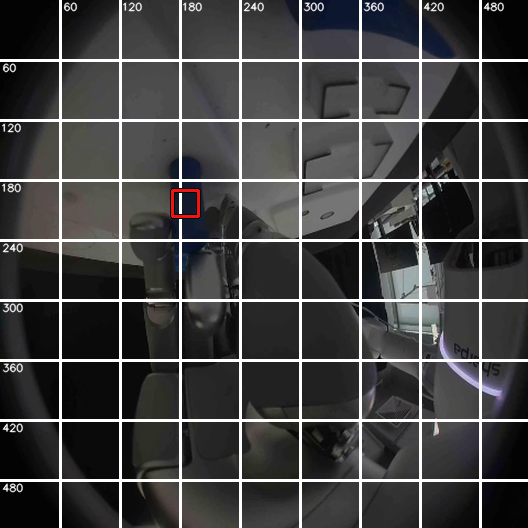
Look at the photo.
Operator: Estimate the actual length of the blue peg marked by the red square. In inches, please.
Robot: around 1.6 in
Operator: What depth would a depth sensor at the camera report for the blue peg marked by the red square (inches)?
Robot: around 2.3 in
